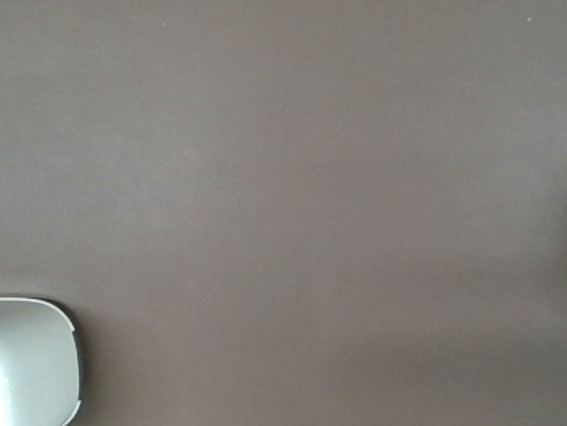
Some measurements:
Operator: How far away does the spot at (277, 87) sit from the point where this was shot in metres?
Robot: The depth is 0.605m.
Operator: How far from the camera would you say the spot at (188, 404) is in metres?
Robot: Approximately 0.603m.
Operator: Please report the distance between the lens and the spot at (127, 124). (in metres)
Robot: The spot at (127, 124) sits about 0.605m away.
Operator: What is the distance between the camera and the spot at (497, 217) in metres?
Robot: Somewhere near 0.606m.
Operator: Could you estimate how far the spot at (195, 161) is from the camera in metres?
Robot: About 0.605m from the camera.
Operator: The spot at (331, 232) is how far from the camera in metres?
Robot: About 0.605m from the camera.
